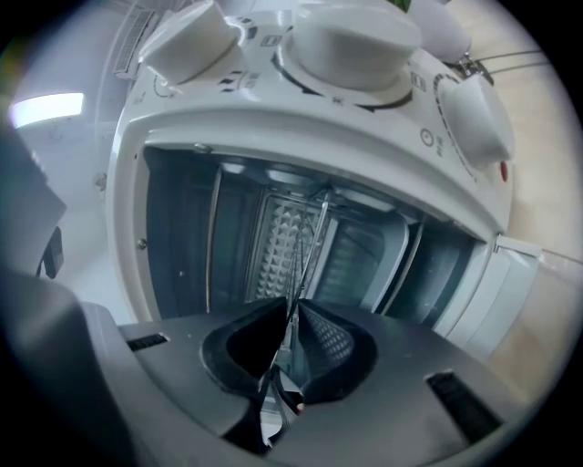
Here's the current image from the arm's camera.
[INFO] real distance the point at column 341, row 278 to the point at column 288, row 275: 4.6 in.
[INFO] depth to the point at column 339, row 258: 10.3 in.
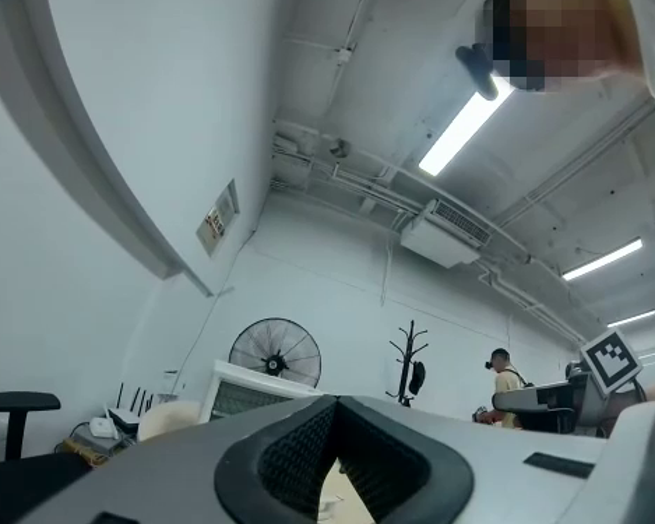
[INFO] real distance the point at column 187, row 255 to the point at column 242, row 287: 35.1 in.
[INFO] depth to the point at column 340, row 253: 103.8 in.
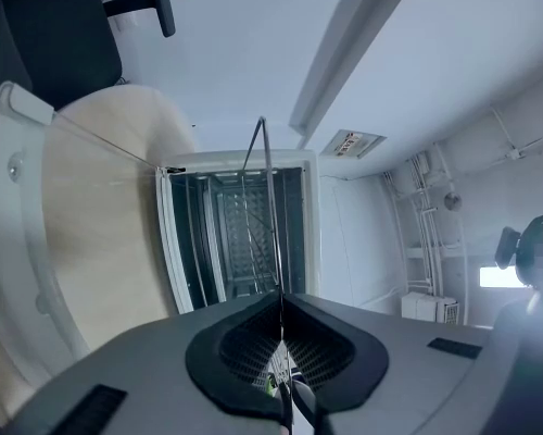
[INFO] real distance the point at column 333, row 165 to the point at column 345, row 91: 42.6 in.
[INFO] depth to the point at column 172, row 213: 9.3 in.
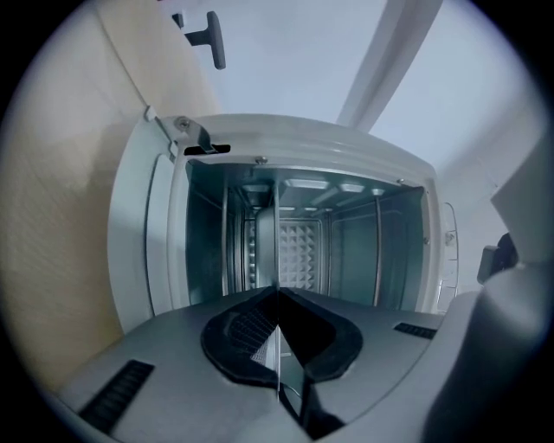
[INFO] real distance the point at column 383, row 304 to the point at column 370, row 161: 7.2 in.
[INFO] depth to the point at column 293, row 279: 12.0 in.
